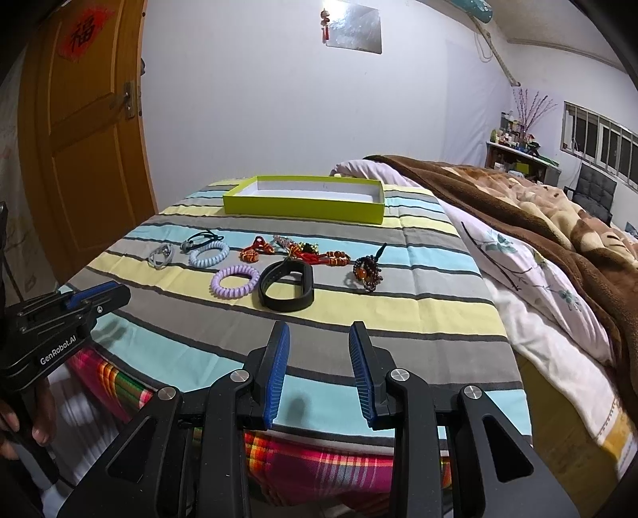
### Would the black wristband make it through a 2.5 cm-wide passage? Answer yes or no.
no

### How much distance separates the camera from the black wristband in cm?
26.2 cm

